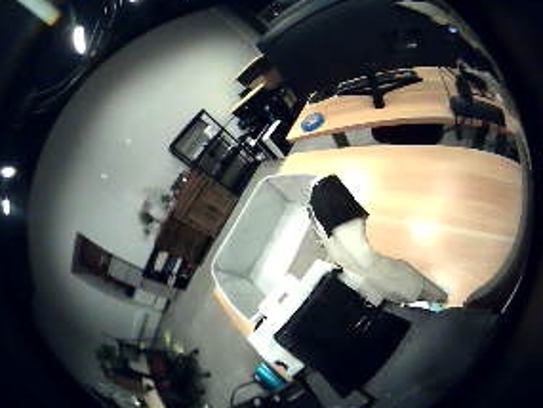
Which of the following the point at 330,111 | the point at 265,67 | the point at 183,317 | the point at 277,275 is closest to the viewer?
the point at 277,275

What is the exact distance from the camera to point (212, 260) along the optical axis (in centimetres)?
212.8

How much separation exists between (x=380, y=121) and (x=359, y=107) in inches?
6.18

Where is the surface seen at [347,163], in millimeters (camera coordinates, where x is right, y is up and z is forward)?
(274, 144, 471)

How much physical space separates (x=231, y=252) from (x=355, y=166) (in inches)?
19.31

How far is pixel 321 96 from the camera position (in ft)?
2.33

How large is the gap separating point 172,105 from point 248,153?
1724 mm

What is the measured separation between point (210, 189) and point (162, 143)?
1.16m

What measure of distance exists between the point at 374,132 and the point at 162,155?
108.84 inches

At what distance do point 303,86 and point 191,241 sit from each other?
2.50 meters

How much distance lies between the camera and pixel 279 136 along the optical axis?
216.0cm

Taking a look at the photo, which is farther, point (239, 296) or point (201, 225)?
point (201, 225)

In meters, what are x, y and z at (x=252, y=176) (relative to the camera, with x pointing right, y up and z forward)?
(-0.371, 0.539, 2.772)

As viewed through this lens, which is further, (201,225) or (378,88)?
(201,225)

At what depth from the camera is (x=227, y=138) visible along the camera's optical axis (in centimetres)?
266.1

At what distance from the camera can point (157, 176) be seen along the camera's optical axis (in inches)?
76.07

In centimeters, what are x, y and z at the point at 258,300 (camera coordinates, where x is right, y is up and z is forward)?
(-3.3, -25.0, 33.4)

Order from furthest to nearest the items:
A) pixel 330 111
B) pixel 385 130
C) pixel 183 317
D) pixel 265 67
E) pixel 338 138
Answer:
pixel 265 67
pixel 183 317
pixel 338 138
pixel 385 130
pixel 330 111

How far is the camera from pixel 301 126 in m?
0.63

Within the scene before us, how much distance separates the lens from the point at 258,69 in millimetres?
2035

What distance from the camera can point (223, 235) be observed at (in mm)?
2278

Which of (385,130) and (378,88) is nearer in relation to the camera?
(378,88)

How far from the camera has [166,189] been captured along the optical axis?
206.8 centimetres
